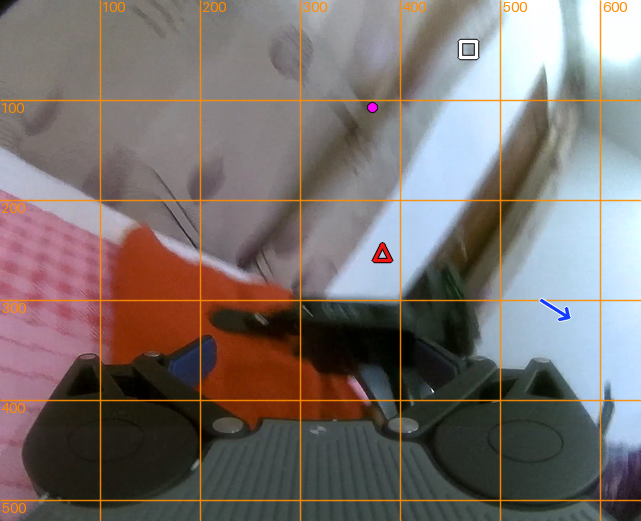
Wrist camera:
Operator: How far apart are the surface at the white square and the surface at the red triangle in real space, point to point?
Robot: 24.9 inches.
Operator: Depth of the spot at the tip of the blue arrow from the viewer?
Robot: 51.6 inches.
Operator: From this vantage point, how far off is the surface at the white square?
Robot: 22.2 inches.
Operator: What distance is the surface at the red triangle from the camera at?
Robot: 31.4 inches.
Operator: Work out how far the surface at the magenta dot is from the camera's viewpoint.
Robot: 20.1 inches.
